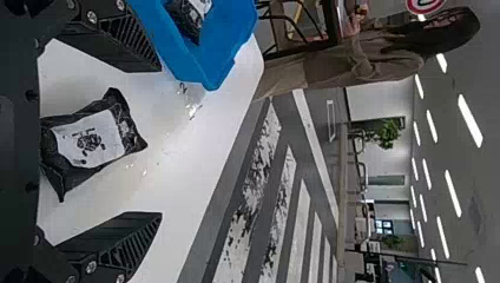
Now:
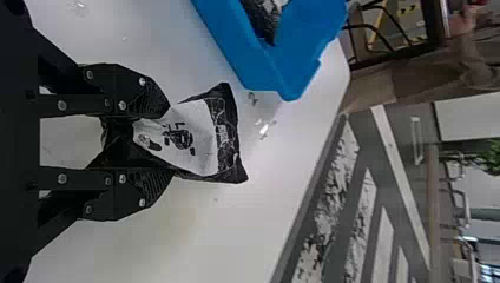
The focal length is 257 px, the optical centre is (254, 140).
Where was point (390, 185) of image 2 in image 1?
[308, 160]
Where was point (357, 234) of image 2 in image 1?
[280, 203]
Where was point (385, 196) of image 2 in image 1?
[303, 169]
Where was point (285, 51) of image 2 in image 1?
[208, 49]
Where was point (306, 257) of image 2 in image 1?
[234, 227]
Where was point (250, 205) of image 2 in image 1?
[183, 169]
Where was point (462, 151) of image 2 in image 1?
[365, 129]
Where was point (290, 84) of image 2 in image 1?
[211, 77]
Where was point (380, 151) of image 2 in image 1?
[299, 130]
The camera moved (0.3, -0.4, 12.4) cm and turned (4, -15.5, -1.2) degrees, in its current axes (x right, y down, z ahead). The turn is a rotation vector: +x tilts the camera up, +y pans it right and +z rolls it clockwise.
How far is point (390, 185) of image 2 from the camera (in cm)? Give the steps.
In image 1: (308, 160)
Lens distortion: small
With the camera's turn undone = (308, 160) rotated by (-4, 15.5, 1.2) degrees = (387, 183)
Parallax in x = 387 - 390 = -3 px, too small to triangulate
Depth ≈ 380.3 cm
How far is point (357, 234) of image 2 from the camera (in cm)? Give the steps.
In image 1: (280, 203)
Lens distortion: small
With the camera's turn undone = (280, 203) rotated by (-4, 15.5, 1.2) degrees = (354, 229)
Parallax in y = 229 - 234 = -5 px, too small to triangulate
Depth ≈ 259.4 cm
